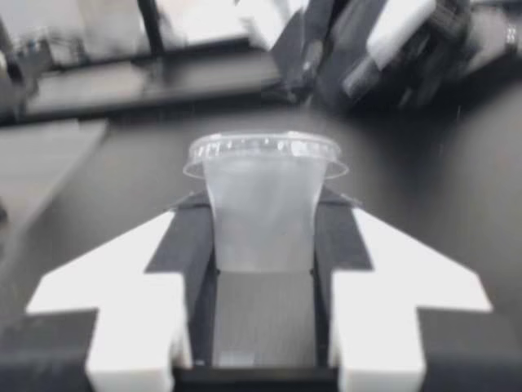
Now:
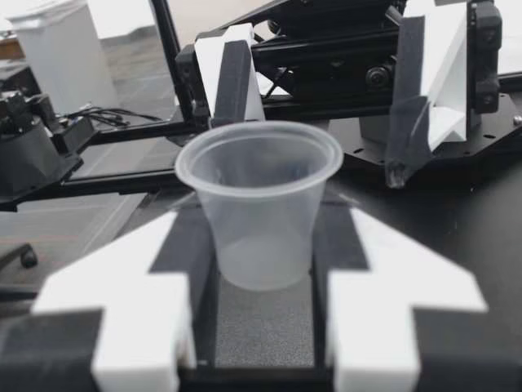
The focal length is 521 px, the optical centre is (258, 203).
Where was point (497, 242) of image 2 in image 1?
[483, 168]
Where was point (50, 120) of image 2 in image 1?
[4, 46]
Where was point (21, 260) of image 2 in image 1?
out of view
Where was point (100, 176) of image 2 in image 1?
[59, 106]
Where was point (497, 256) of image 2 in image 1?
[482, 182]
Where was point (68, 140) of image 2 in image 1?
[23, 67]
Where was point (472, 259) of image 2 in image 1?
[456, 184]
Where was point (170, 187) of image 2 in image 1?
[134, 116]
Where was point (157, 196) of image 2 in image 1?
[119, 125]
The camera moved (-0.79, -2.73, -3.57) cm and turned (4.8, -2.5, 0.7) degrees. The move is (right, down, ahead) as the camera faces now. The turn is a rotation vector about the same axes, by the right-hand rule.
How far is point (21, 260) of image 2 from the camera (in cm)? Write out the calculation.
Same point in image 1: out of view, so can't triangulate
Depth ≈ 224.1 cm
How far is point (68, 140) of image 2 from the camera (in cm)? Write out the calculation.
Same point in image 1: (23, 67)
Lens distortion: small
With the camera's turn undone = (23, 67) rotated by (-4.8, 2.5, -0.7) degrees = (52, 117)
Shift in y = 117 − 140 = -23 px
Pixels from centre = 117 − 203 = -86 px
Depth = (focal length × move down − pixels from centre × move ahead) / shift = (521 × (-2.73) − (-86) × (-3.57)) / (-23) = (-1422.33 − 307.02) / (-23) = -1729.35 / (-23) = 75.2 cm
